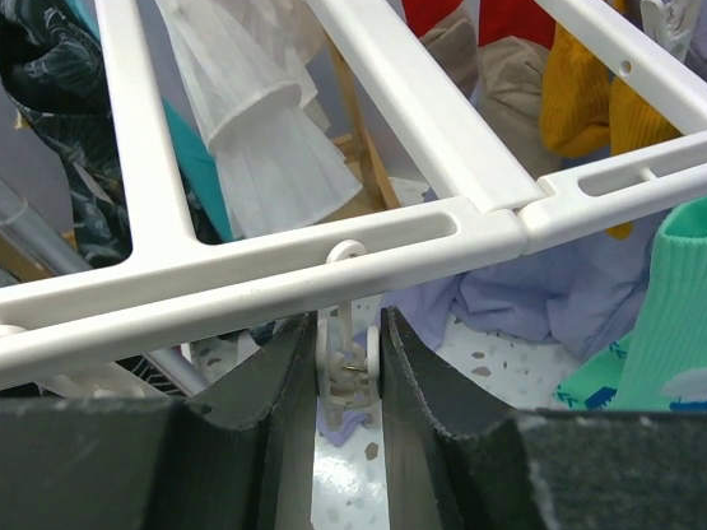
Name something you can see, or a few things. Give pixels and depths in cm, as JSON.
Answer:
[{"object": "socks", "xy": [511, 0], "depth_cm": 36.5}, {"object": "small white clip", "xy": [347, 370], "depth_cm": 12.6}]

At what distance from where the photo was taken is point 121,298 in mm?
107

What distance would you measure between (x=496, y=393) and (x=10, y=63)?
0.53m

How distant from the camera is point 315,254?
4.65 inches

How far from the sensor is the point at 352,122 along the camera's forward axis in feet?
2.21

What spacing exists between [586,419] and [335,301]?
0.09m

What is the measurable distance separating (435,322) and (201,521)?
55.6cm

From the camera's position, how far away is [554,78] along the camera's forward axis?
14.01 inches

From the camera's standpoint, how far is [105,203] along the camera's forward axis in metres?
0.79

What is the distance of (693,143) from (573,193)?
0.05 m

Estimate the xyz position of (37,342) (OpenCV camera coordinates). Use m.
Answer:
(-0.063, 0.015, 0.099)

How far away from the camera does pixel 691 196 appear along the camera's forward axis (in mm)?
140

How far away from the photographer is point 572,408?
0.49 meters

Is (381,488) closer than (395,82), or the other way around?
(395,82)

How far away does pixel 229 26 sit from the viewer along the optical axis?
338 mm

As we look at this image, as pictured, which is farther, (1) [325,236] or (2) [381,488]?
(2) [381,488]

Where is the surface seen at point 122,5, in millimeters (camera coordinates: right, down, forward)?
(-79, -88, 168)

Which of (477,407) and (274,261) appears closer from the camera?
(477,407)
